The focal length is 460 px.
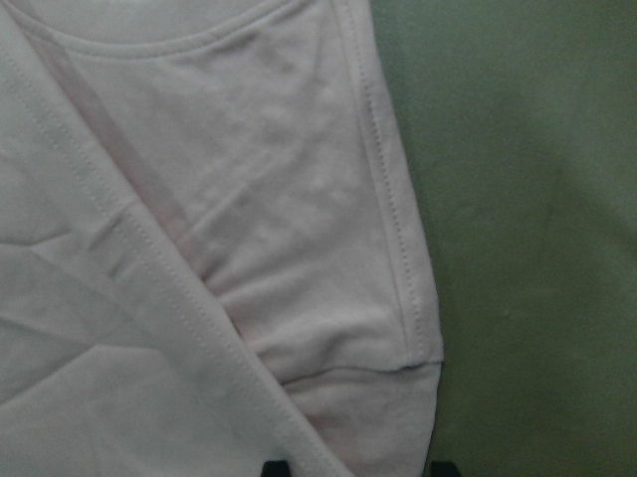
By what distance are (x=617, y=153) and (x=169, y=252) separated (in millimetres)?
143

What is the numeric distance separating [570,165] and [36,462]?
0.205 meters

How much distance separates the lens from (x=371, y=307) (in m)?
0.146

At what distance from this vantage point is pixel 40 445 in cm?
16.1

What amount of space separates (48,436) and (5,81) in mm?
124

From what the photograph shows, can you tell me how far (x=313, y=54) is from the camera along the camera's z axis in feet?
0.481

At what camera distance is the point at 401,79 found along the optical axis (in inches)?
5.67

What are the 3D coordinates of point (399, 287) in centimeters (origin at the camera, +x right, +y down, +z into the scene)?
(2.5, 1.6, 14.5)

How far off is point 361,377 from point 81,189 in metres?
0.113

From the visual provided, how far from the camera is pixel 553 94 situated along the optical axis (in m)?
0.139

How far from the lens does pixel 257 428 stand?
0.489 ft

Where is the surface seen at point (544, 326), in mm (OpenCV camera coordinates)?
(69, 28, 142)

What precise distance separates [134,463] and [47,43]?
0.482 feet

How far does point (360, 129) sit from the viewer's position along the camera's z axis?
0.146 meters

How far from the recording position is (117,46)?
6.06 inches

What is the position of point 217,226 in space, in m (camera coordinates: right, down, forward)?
(-0.034, -0.004, 0.153)

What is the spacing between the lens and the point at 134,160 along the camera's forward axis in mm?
155

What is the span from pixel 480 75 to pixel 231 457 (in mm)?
146
